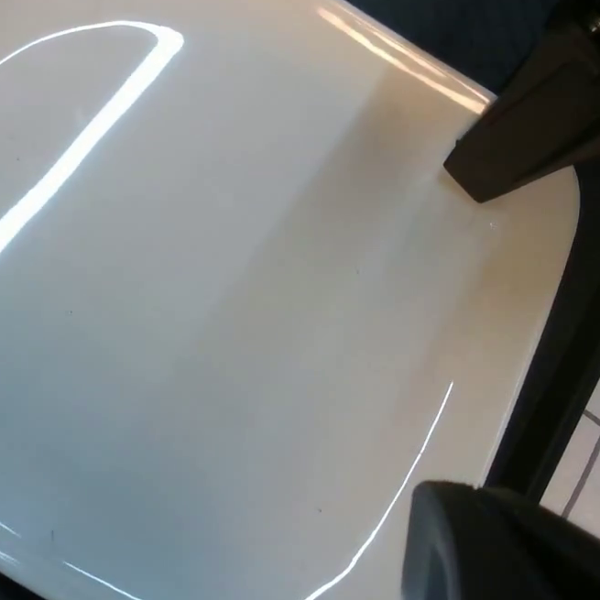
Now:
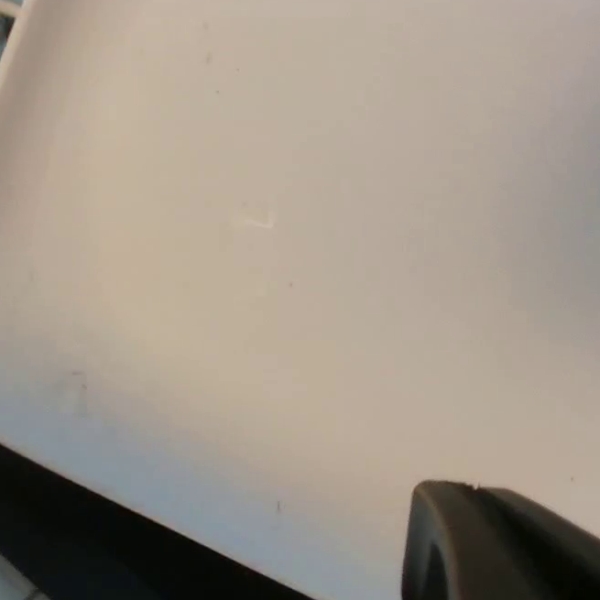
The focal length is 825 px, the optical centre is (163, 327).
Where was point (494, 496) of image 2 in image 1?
on the gripper
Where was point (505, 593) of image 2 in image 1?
on the gripper
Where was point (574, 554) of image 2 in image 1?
on the gripper
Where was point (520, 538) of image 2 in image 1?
on the gripper
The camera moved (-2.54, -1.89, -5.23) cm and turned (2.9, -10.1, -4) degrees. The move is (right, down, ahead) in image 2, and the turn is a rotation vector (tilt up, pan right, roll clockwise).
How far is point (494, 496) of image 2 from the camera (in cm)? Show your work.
Match in image 1: it moves with the camera, so can't triangulate
Estimated depth ≈ 10.9 cm
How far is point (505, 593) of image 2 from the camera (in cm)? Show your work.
Match in image 1: it moves with the camera, so can't triangulate
Estimated depth ≈ 8.8 cm
